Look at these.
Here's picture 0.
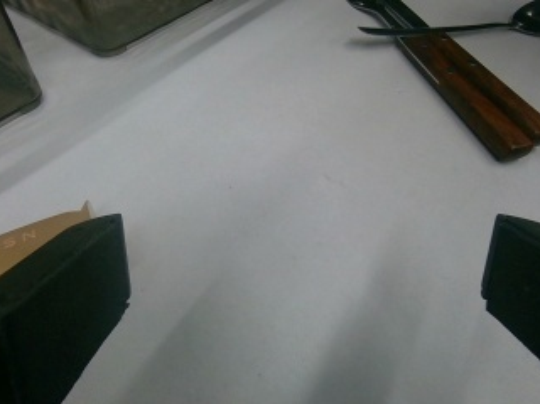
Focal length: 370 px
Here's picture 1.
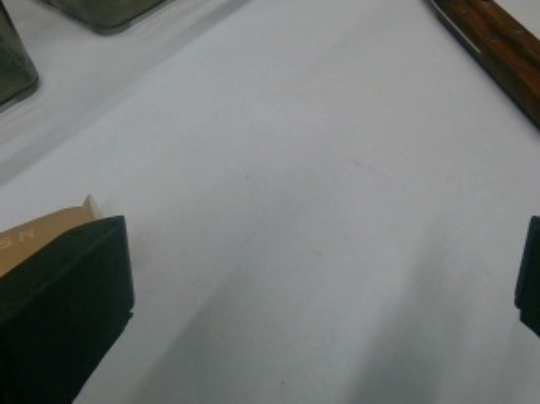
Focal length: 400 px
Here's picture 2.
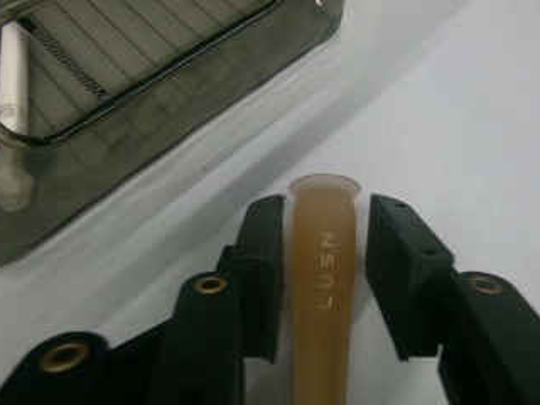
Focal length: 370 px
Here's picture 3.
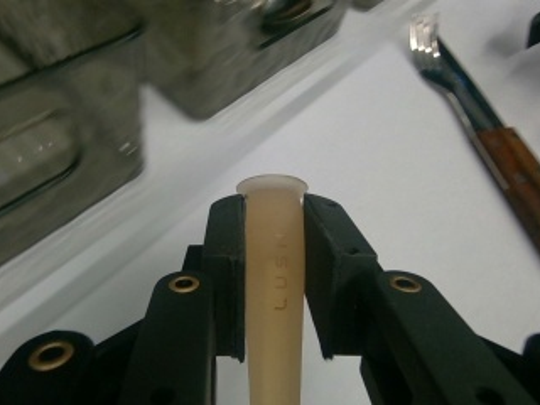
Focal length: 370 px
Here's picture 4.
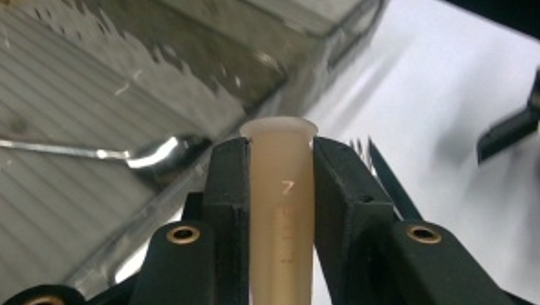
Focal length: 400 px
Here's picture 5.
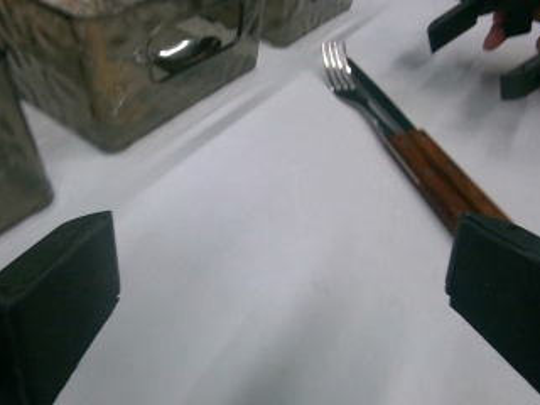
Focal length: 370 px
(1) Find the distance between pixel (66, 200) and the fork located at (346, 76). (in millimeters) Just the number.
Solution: 228
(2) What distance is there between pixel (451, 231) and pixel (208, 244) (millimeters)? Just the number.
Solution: 130
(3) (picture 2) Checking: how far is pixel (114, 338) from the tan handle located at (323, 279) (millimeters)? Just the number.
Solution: 62
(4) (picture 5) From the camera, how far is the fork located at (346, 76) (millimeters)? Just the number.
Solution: 300
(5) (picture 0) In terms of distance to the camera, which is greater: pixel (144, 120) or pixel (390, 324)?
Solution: pixel (144, 120)
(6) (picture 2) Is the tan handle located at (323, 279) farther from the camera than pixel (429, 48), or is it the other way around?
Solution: pixel (429, 48)
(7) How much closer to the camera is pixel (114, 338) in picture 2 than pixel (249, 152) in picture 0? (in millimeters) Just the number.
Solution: 58
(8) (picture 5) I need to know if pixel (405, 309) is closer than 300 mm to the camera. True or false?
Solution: True
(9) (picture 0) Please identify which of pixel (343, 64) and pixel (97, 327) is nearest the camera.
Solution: pixel (97, 327)
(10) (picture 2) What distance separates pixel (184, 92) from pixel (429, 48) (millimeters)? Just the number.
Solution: 99
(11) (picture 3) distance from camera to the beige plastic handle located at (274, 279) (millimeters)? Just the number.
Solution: 89
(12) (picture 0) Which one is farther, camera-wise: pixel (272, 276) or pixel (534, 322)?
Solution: pixel (272, 276)
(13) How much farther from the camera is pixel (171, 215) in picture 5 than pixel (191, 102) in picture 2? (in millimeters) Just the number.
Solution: 68
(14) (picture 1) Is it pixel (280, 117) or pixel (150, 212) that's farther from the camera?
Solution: pixel (280, 117)
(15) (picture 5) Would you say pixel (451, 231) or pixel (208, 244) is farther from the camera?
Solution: pixel (451, 231)
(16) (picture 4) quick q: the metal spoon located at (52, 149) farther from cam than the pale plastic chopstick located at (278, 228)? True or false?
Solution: True
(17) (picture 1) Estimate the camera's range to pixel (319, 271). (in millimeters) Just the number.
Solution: 125
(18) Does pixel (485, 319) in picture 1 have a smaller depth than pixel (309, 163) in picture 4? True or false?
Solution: False
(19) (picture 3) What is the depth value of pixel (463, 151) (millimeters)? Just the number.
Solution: 237
